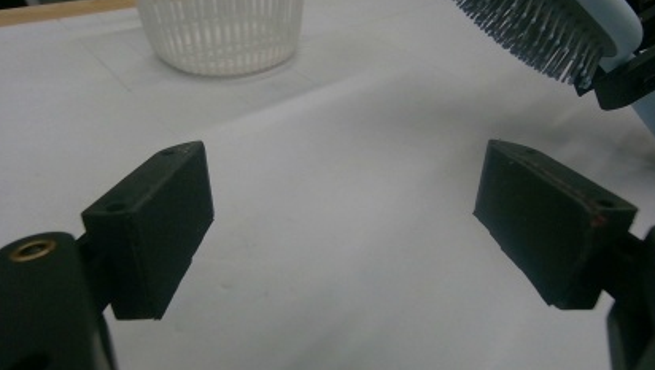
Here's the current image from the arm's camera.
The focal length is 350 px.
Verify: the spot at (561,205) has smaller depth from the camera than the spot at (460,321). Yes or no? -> yes
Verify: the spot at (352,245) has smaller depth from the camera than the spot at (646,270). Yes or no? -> no
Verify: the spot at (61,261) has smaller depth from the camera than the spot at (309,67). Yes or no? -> yes
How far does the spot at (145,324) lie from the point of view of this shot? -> around 13.8 cm
